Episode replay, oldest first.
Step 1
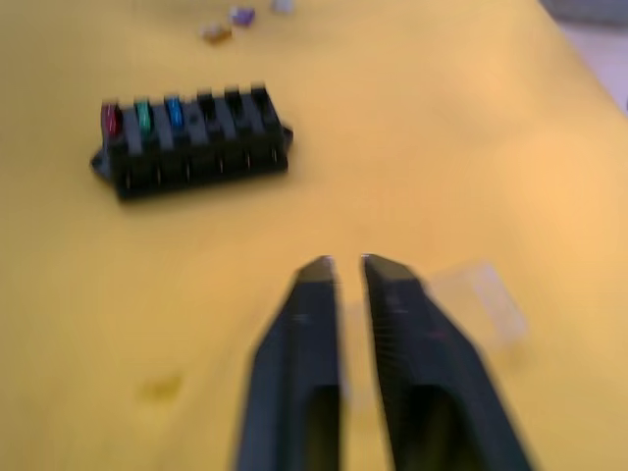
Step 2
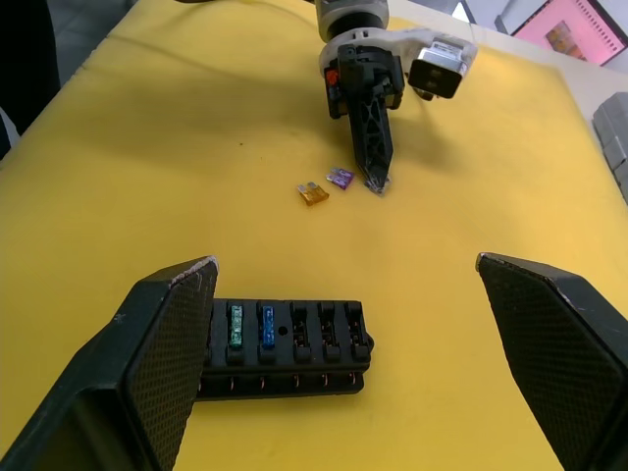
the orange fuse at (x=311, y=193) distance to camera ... 27.1 centimeters
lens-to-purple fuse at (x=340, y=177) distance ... 28.8 centimeters
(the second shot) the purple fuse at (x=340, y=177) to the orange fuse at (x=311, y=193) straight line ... 3.1 centimeters
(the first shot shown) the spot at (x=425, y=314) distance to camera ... 7.2 centimeters
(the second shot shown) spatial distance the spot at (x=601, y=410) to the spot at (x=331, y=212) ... 21.7 centimeters
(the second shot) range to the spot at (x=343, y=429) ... 19.2 centimeters
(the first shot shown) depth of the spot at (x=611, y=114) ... 32.6 centimeters
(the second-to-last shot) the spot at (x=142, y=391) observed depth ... 14.9 centimeters
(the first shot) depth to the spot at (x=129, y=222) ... 18.9 centimeters
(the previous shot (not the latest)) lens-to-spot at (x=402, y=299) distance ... 7.5 centimeters
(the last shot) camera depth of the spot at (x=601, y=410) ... 6.1 centimeters
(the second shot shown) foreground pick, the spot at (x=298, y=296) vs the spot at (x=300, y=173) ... The spot at (x=298, y=296)
